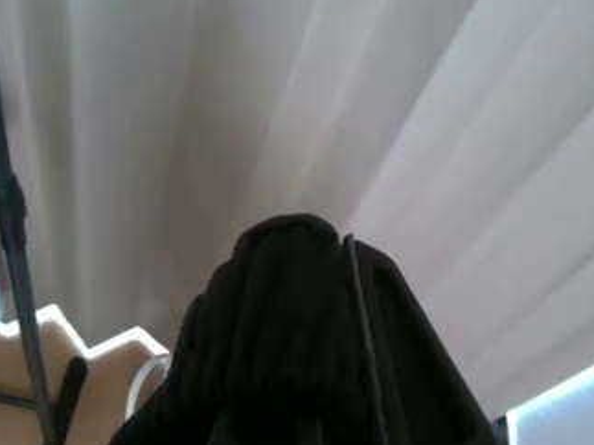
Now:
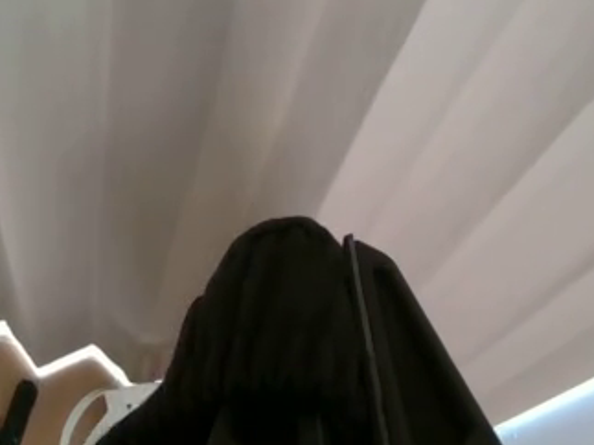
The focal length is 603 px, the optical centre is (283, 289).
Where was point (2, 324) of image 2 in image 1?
[54, 308]
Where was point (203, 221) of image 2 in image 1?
[259, 202]
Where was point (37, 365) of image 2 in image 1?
[87, 345]
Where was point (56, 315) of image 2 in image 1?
[110, 300]
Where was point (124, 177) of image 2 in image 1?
[189, 161]
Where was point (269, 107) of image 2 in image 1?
[330, 95]
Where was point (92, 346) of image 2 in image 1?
[138, 328]
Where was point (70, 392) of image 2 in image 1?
[119, 369]
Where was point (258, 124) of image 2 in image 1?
[319, 110]
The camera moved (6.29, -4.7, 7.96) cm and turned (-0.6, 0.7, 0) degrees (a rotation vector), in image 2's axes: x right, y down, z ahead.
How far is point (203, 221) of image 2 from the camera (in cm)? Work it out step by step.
Match in image 1: (259, 202)
Lens distortion: small
Without the rotation = (259, 202) rotated by (0.6, -0.7, 0) degrees = (252, 195)
Disparity in x = 252 − 203 = 49 px
Pixels from centre = 252 − 283 = -31 px
Depth = (focal length × move right − pixels from centre × move ahead) ÷ disparity = (603 × 6.29 − (-31) × 7.96) ÷ 49 = (3792.87 − (-246.76)) ÷ 49 = 4039.63 ÷ 49 = 82.4 cm
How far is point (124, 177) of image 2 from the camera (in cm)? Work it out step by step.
Match in image 1: (189, 161)
Lens distortion: small
Without the rotation = (189, 161) rotated by (0.6, -0.7, 0) degrees = (181, 154)
Disparity in x = 181 − 124 = 57 px
Pixels from centre = 181 − 283 = -102 px
Depth = (focal length × move right − pixels from centre × move ahead) ÷ disparity = (603 × 6.29 − (-102) × 7.96) ÷ 57 = (3792.87 − (-811.92)) ÷ 57 = 4604.79 ÷ 57 = 80.8 cm
